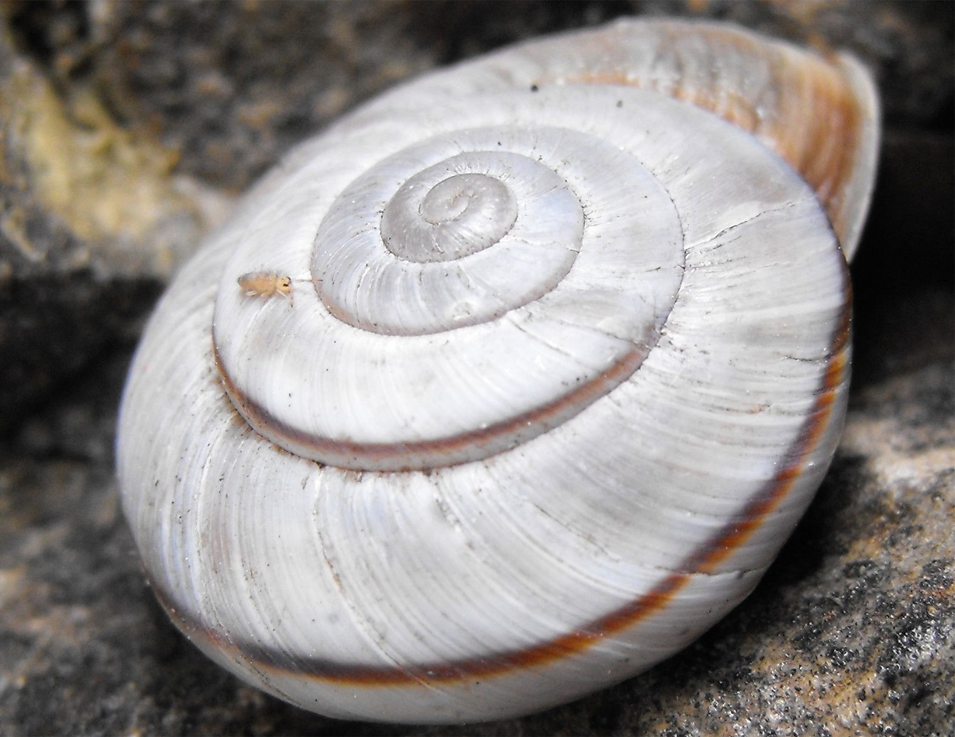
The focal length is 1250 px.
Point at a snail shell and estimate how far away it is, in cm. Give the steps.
Position in the image: (508, 376)
Endpoints: (187, 634), (869, 84)
Span in the image = sqrt((869 - 187)^2 + (634 - 84)^2) = 876 px
Actual span ≈ 2.5 cm
Distance = focal length * actual span / span in the image = 1250 * 2.5 / 876 = 3.6 cm
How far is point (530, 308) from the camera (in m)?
0.035
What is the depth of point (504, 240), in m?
0.036
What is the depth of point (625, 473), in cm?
3.4
